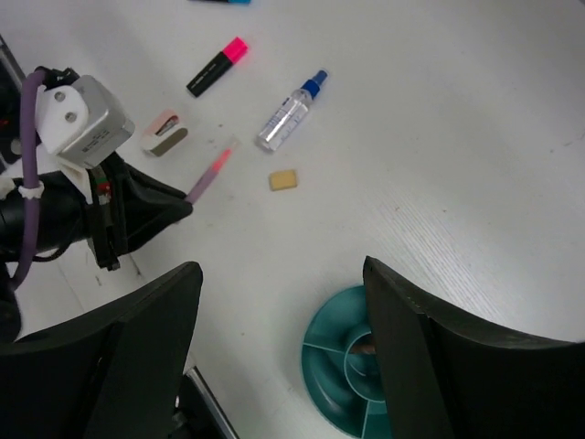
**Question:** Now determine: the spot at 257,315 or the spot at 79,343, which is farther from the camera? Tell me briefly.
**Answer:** The spot at 257,315, by depth.

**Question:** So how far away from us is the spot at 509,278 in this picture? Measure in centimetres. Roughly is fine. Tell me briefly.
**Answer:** About 43 cm from the camera.

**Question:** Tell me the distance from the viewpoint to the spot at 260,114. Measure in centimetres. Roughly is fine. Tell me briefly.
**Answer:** Depth: 51 cm.

